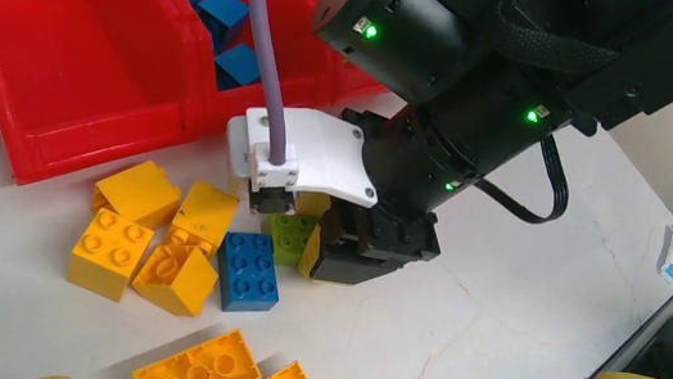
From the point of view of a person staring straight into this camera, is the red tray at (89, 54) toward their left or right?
right
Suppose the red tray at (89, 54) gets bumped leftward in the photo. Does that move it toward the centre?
no
